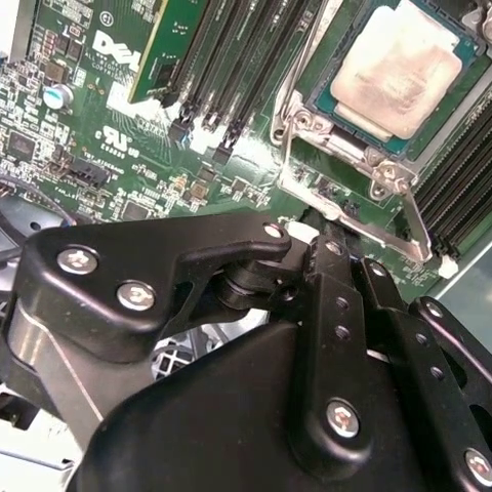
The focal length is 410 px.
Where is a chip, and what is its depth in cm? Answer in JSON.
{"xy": [19, 146], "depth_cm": 18.8}
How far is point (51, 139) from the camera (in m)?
0.187
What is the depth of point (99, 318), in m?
0.064
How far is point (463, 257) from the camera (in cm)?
22.0
